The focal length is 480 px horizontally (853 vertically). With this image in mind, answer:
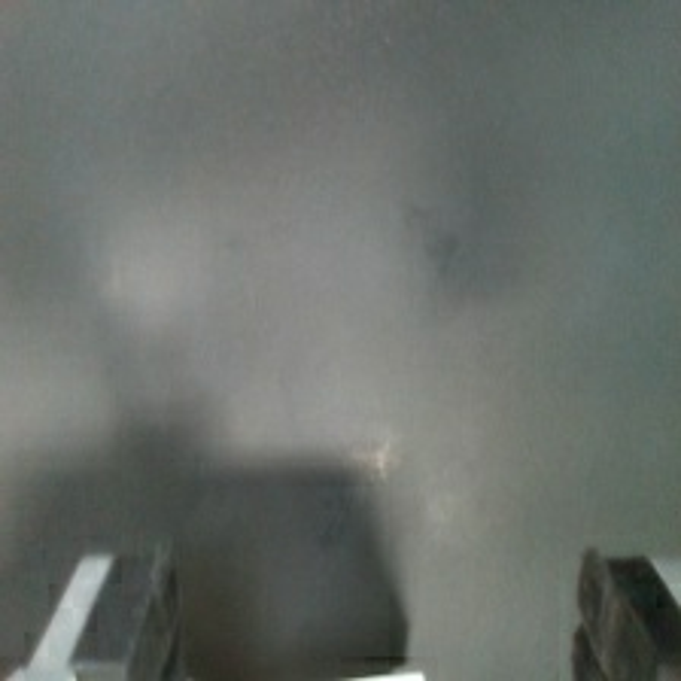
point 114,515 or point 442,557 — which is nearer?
point 114,515

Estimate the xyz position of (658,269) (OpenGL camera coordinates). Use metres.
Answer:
(0.076, 0.009, -0.116)

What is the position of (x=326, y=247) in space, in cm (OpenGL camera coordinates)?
(-0.4, 1.0, -9.8)

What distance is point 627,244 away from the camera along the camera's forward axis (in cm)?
11.3

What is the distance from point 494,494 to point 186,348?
76 mm

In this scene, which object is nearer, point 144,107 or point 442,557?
point 144,107

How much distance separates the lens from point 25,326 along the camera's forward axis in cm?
8.9

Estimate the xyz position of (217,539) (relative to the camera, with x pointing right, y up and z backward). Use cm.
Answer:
(-2.8, -2.5, -10.6)

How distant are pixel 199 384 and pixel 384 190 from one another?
44mm

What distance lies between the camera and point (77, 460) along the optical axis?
0.314ft

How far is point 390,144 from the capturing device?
0.315ft

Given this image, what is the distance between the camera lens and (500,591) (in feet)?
0.417

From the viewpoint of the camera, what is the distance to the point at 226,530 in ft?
0.348

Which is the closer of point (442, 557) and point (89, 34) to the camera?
point (89, 34)

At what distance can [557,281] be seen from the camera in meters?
0.111

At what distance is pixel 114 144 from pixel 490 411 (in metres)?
0.086

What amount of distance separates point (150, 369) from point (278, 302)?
26mm

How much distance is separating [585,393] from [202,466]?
0.301 feet

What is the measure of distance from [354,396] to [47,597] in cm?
6.8

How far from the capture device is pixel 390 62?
0.093 metres

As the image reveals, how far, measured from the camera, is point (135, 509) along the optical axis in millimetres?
100
